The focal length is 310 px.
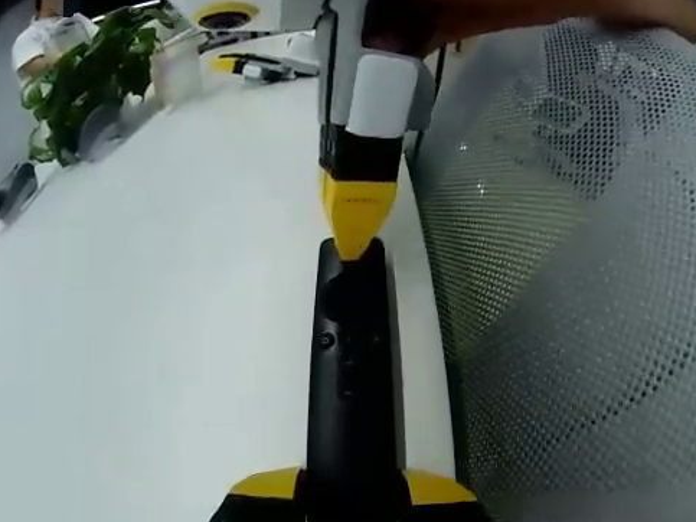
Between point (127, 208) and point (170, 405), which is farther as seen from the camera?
point (127, 208)

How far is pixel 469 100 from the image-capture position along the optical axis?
0.18m

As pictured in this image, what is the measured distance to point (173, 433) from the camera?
120 millimetres

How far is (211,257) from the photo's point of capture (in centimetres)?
19.3

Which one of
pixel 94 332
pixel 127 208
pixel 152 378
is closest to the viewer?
pixel 152 378

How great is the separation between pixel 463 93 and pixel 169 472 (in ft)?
0.99

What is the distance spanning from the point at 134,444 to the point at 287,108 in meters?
0.37

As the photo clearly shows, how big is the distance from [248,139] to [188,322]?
0.22 m

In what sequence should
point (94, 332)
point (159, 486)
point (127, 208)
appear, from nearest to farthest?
point (159, 486) < point (94, 332) < point (127, 208)

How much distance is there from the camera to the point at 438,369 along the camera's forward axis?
5.43 inches

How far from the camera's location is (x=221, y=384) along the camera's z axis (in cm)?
13.8

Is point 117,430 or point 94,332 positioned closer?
point 117,430

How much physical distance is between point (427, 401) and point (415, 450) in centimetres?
2.4

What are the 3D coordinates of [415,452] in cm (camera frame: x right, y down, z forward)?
(3.0, 8.3, 11.3)

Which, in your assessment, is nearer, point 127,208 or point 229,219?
point 229,219

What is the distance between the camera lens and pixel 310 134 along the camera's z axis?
292 mm

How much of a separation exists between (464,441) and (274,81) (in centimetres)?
54.0

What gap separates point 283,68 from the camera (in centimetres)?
42.4

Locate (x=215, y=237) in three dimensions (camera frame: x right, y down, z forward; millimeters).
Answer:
(-95, -20, 205)

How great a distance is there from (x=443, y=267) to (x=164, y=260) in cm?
19.4

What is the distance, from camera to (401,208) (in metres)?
0.21

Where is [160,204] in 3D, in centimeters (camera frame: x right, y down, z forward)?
(-17.2, -6.0, 24.1)

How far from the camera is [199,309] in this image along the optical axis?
16.7 centimetres
